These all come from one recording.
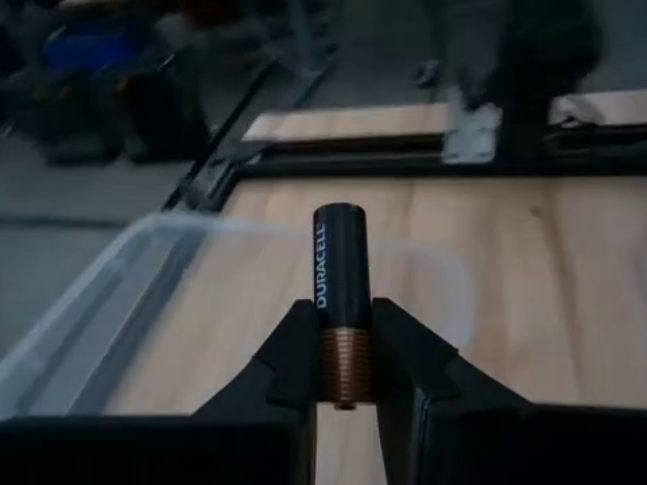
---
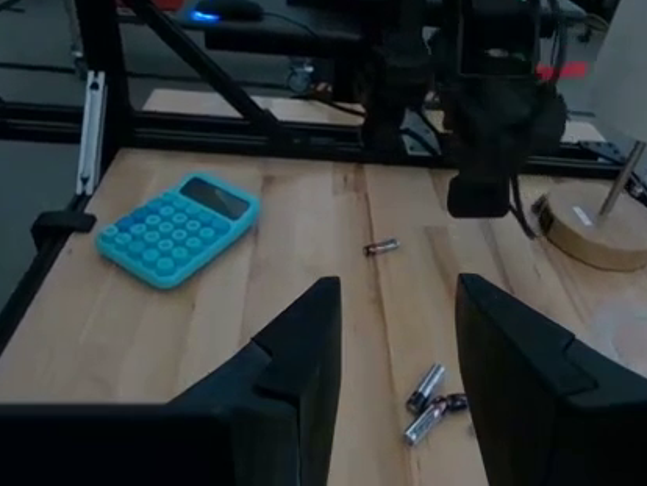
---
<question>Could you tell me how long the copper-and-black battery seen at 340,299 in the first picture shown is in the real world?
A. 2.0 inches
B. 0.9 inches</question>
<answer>A</answer>
